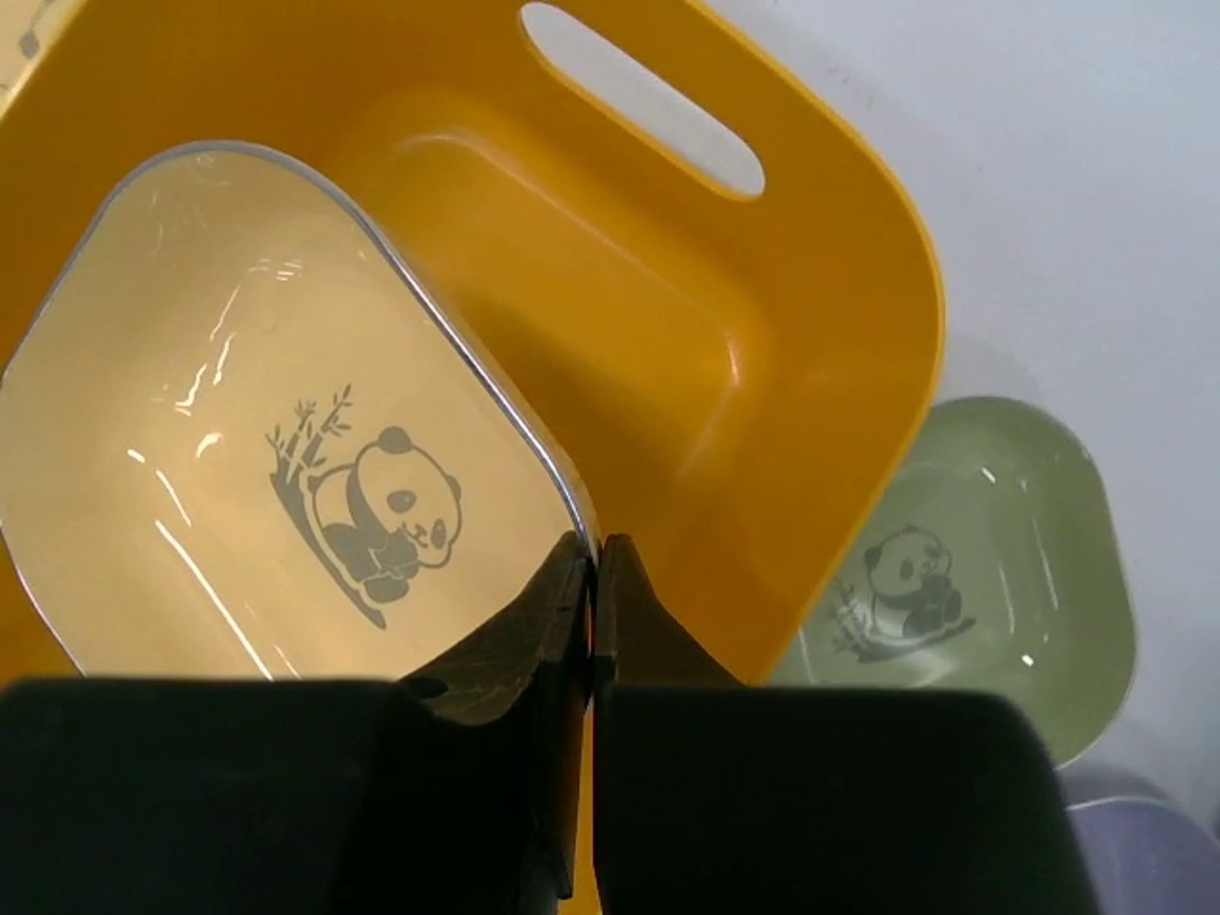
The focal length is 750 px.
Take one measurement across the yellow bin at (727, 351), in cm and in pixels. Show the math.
Actual size ≈ 21.5 cm
Opposite edges: (49, 49), (916, 426)
Size in the image = √((916 - 49)² + (426 - 49)²) = 945 px
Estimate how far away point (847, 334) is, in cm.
21.1
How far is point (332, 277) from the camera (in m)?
0.177
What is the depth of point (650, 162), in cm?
23.3
